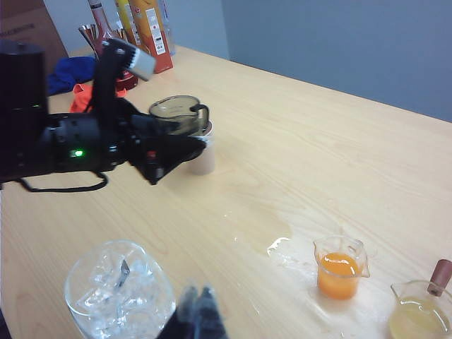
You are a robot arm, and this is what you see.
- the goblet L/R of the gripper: left
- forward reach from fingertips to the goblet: 10.9 centimetres
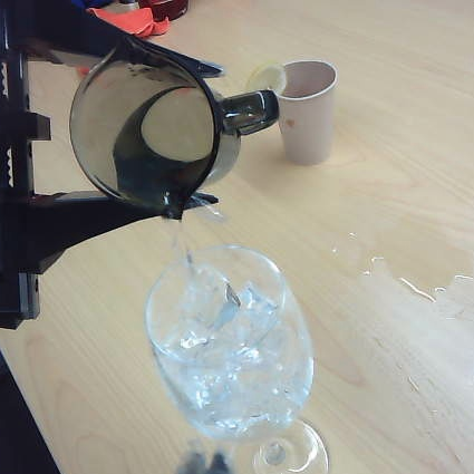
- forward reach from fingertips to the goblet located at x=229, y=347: 12.4 centimetres
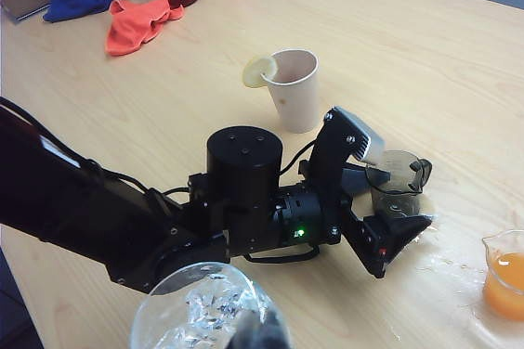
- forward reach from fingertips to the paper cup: 41.3 centimetres
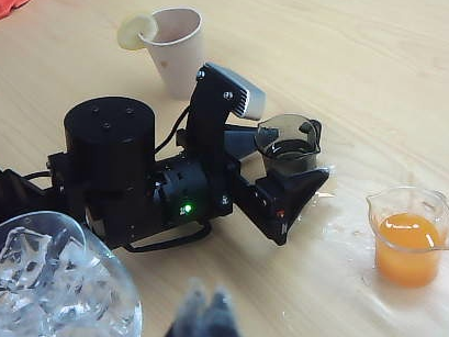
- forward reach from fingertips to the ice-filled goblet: 9.5 centimetres
